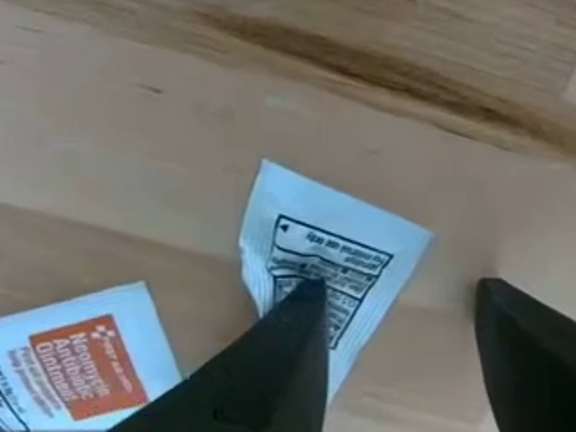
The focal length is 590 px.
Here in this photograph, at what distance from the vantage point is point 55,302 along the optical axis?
0.108 meters

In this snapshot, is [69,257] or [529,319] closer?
[529,319]

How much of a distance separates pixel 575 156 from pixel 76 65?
7.9cm

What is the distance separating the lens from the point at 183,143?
0.094m

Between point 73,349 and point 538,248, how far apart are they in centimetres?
8.6

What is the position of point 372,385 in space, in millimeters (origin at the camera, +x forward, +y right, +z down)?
(114, 17, 33)

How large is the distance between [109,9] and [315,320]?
53 millimetres

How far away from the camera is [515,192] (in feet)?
0.311

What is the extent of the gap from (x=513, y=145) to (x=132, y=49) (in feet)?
0.197

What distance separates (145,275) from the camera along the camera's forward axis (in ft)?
0.345

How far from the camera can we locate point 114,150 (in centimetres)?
9.5

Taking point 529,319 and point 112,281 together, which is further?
point 112,281

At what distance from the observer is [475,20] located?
0.083 meters

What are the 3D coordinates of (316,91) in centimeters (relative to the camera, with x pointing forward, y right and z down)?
(8.9, 0.5, -1.9)

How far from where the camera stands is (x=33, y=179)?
9.8 centimetres

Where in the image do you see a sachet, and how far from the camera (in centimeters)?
(324,272), 10.3 centimeters

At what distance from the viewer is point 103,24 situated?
3.43 inches
